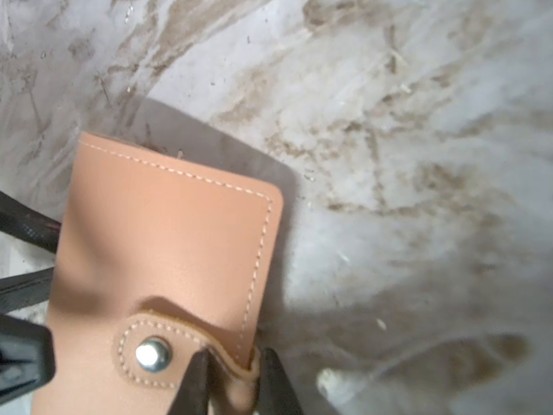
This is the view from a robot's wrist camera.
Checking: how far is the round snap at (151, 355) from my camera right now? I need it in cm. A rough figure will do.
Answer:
About 9 centimeters from the camera.
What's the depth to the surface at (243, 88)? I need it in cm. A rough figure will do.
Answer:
Approximately 10 centimeters.
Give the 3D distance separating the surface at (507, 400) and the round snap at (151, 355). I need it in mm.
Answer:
Roughly 83 millimeters in a straight line.
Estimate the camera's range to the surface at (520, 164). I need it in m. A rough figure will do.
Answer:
About 0.07 meters.
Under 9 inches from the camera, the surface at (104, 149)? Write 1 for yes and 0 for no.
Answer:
1
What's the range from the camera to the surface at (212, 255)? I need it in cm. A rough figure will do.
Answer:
I'd estimate 9 centimeters.
